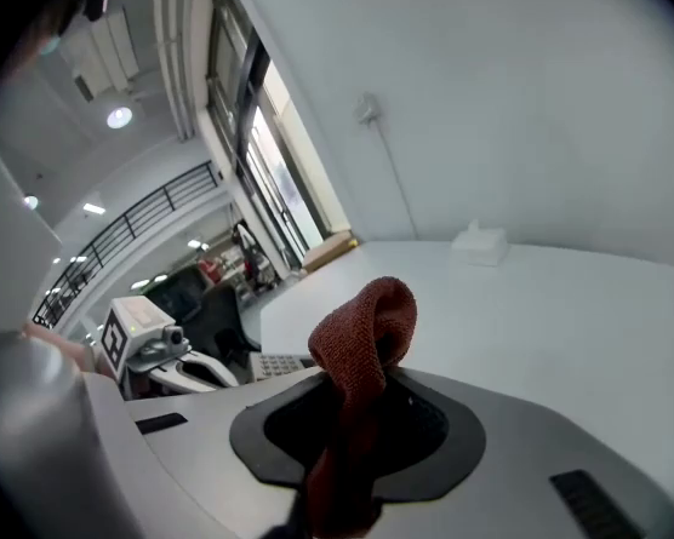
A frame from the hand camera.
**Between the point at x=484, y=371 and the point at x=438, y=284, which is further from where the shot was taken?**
point at x=438, y=284

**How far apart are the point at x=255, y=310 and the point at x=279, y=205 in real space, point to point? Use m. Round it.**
1.92

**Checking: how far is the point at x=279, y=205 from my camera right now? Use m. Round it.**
2.44

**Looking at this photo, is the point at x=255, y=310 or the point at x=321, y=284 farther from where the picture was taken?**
point at x=255, y=310

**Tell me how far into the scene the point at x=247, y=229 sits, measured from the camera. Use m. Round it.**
3.76

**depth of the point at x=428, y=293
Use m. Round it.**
0.35

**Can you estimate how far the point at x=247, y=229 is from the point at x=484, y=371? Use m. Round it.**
4.28

